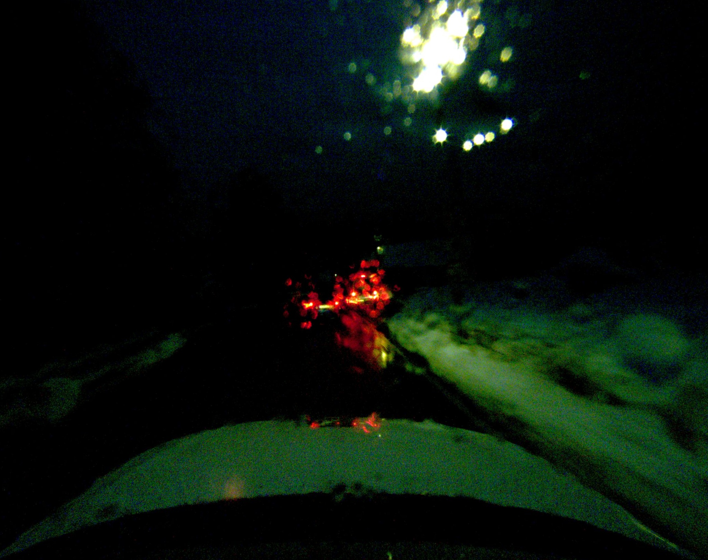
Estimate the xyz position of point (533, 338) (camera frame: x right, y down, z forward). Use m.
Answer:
(3.65, 1.17, 7.12)

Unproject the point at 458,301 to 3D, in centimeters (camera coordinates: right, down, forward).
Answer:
(549, 109, 1821)

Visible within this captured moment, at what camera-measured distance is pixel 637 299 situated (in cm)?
1202

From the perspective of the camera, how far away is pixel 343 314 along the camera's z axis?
16.4m

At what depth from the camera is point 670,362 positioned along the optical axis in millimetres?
5289

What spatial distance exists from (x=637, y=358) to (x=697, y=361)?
0.70 meters

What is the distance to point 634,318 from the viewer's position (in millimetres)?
8949

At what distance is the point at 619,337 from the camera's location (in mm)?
7007

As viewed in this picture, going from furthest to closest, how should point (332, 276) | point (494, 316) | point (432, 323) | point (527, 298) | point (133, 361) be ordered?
point (332, 276) > point (527, 298) > point (494, 316) > point (432, 323) > point (133, 361)

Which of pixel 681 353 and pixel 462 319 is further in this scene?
pixel 462 319

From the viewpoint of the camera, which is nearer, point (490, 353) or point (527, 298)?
point (490, 353)

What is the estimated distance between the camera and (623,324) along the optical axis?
8.41 metres

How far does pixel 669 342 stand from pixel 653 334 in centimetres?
77

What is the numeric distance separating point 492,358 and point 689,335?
3.88 meters

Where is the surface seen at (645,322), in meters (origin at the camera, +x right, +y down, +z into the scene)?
(6.85, 1.01, 8.48)

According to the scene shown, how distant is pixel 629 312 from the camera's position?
9.80m

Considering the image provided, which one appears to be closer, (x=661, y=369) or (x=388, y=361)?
(x=661, y=369)

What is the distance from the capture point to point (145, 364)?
811cm

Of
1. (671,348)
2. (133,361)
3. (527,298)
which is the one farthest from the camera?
(527,298)

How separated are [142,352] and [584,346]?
10.7 meters

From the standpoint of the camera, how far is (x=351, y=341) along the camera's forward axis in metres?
10.2

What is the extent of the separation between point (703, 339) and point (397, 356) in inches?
210

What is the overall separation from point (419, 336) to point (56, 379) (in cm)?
835
